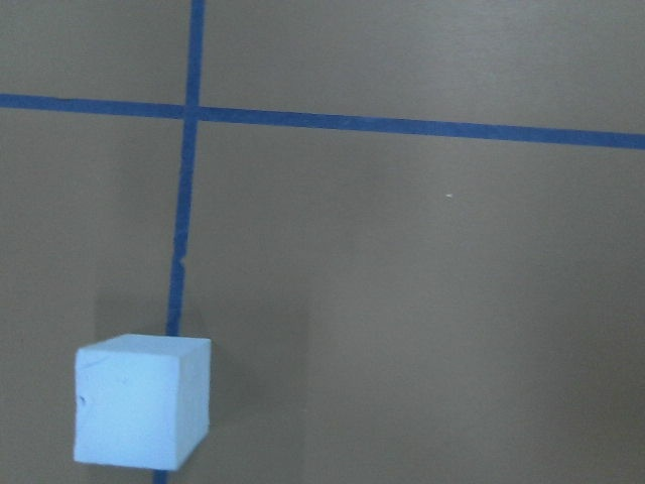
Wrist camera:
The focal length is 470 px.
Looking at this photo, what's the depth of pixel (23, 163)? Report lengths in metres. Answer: 0.327
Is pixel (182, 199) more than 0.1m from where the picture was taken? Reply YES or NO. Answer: YES
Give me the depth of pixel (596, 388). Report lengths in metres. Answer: 0.300
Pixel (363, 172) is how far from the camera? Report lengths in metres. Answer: 0.314
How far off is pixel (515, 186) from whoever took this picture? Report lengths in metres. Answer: 0.308
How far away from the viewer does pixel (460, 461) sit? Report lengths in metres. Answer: 0.303
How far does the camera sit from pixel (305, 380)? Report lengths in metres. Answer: 0.311
